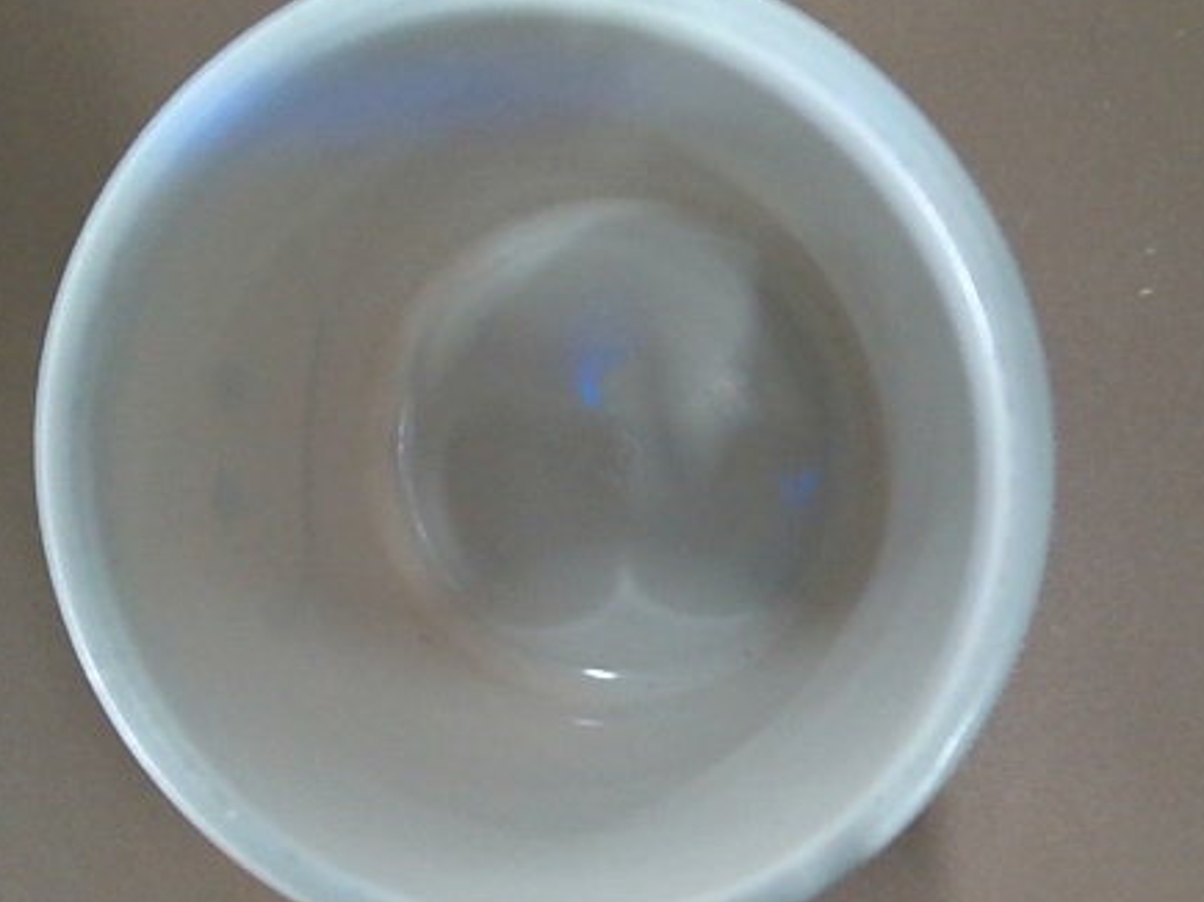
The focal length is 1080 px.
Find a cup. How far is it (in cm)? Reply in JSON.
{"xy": [546, 441], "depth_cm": 18.3}
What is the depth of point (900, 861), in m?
0.188
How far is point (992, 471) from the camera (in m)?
0.099
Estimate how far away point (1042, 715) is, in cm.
18.3
